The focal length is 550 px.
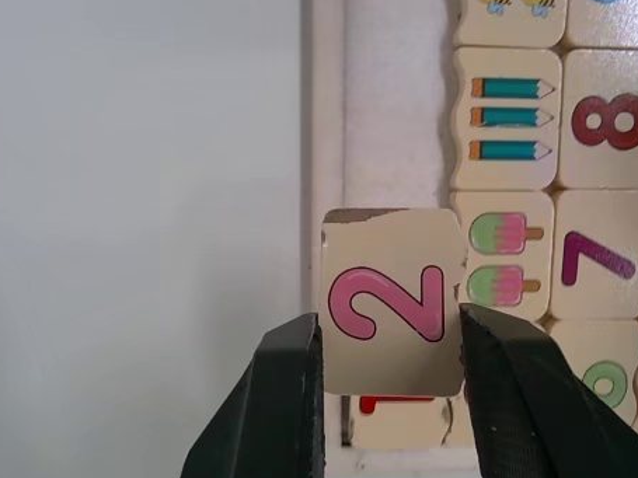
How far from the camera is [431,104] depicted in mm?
143

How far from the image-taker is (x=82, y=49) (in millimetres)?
140

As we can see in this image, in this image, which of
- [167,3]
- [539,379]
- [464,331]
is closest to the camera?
[539,379]

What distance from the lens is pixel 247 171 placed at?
14.5 centimetres

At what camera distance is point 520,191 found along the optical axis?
14.5 cm

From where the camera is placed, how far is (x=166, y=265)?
147 millimetres

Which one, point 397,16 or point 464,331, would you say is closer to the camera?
point 464,331

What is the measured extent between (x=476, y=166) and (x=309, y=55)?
5.1 cm

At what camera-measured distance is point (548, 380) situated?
71 millimetres

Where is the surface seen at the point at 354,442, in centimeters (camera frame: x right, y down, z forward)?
(1.0, 5.7, 15.2)

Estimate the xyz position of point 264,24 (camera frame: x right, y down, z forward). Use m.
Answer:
(-0.014, -0.053, 0.141)

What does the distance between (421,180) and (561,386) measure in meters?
0.082

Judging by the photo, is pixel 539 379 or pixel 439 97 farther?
pixel 439 97

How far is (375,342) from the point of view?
9.6 centimetres

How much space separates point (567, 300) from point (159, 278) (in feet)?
0.365

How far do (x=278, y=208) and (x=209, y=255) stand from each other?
2.2cm

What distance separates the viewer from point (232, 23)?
140 millimetres

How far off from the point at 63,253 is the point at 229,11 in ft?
0.246

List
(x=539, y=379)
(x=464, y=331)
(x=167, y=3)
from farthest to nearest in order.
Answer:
1. (x=167, y=3)
2. (x=464, y=331)
3. (x=539, y=379)

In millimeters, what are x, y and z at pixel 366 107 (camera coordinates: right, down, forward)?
(12, -34, 143)

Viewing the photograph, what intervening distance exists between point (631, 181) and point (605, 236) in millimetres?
16

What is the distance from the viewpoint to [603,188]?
14.6 cm

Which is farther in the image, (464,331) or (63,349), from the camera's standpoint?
(63,349)
